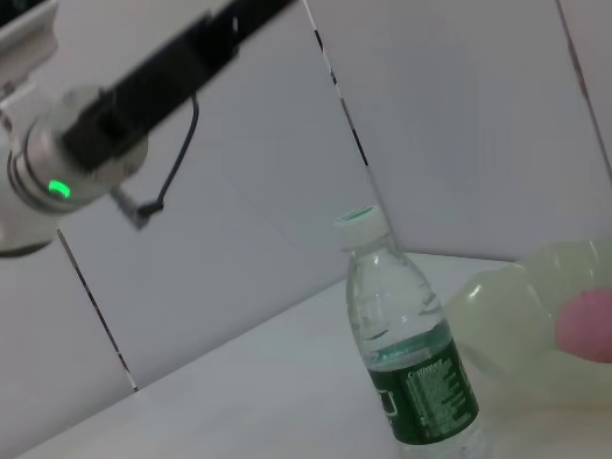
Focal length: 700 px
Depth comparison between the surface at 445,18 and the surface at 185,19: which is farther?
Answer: the surface at 185,19
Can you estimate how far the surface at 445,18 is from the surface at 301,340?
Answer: 0.379 m
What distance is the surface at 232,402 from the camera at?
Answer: 0.710 m
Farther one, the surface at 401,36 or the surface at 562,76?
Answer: the surface at 401,36
